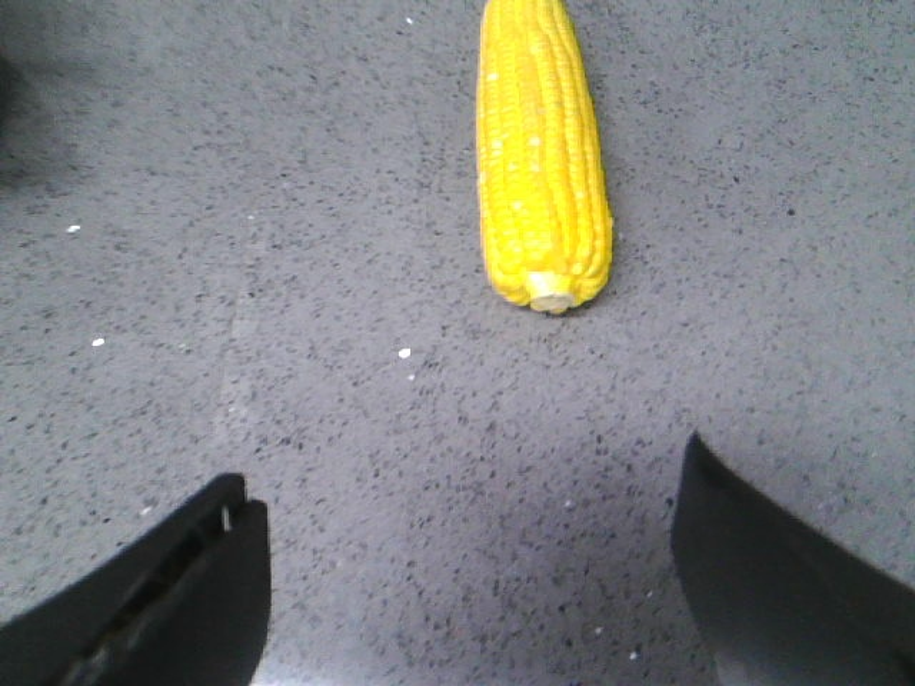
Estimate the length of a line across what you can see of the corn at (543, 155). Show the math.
Real size: about 4.8 cm
Opposite edges: (478, 159), (599, 152)
Size in the image = sqrt((599 - 478)^2 + (159 - 152)^2) = 121 px
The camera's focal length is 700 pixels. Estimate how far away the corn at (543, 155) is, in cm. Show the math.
Depth = focal length * real size / size in the image = 700 * 4.8 / 121 = 27.8 cm
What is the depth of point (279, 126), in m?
0.336
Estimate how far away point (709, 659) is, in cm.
24.2
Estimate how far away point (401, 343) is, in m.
0.291
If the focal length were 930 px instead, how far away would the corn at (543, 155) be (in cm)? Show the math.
Depth = focal length * real size / size in the image = 930 * 4.8 / 121 = 36.9 cm
